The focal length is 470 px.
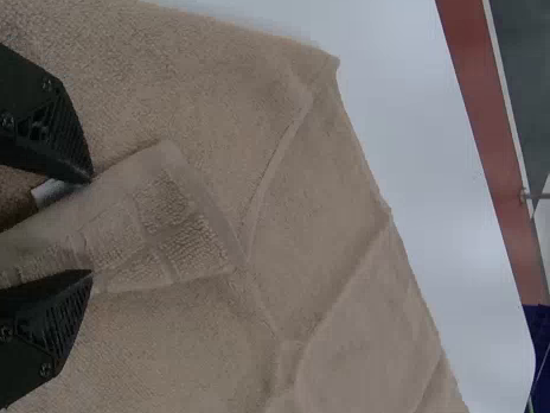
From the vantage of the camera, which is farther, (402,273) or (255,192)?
(402,273)

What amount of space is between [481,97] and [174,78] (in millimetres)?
2890

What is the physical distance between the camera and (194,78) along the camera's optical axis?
25.0 centimetres

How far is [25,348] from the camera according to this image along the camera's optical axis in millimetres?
144

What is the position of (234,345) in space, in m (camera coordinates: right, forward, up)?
(-0.024, 0.274, -0.083)

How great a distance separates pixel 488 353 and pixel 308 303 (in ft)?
1.270

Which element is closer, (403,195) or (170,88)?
(170,88)

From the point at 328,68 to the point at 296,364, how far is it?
0.205 metres

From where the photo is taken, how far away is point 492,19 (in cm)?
288.4

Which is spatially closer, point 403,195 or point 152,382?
point 152,382

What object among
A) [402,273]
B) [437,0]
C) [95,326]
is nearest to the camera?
[95,326]

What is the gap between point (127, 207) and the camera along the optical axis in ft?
0.708

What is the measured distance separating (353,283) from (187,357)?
157mm

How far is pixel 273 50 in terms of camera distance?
289 millimetres

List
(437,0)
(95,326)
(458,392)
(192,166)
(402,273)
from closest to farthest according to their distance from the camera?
1. (95,326)
2. (192,166)
3. (402,273)
4. (458,392)
5. (437,0)

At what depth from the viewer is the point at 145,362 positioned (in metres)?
0.231

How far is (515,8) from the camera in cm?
318.9

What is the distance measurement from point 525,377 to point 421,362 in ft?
1.245

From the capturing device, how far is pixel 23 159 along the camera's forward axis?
16.0 cm

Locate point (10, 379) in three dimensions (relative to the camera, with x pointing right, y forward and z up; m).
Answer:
(-0.082, 0.138, -0.054)

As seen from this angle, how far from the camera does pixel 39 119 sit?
15.6cm

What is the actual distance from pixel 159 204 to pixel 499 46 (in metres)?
3.263

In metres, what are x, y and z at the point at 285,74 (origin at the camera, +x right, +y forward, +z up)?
(0.006, 0.299, 0.084)
